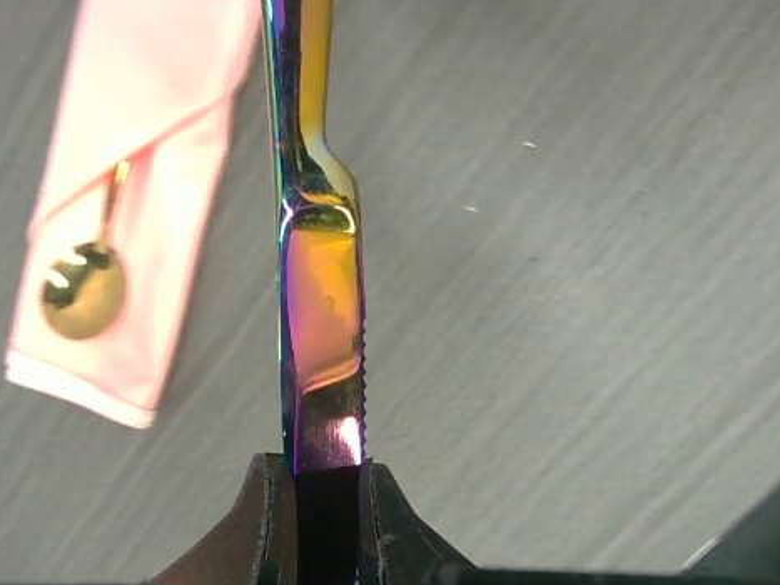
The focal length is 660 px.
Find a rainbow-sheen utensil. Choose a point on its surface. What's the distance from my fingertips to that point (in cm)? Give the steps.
Where the fingertips would meet: at (327, 470), depth: about 14.9 cm
Rainbow-sheen utensil: at (319, 268), depth: about 13.7 cm
Ahead = object depth - fingertip depth = 13.7 - 14.9 = -1.2 cm
Right of the fingertips: about -0.1 cm
Down from the fingertips: about -4.3 cm
Straight-line distance = sqrt(ahead^2 + right^2 + down^2) = sqrt((-1.2)^2 + (-0.1)^2 + (-4.3)^2) = 4.5 cm
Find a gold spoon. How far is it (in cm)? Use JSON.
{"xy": [82, 295], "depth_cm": 29.9}
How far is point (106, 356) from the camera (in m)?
0.311
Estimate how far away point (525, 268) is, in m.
0.281
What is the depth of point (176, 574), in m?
0.084
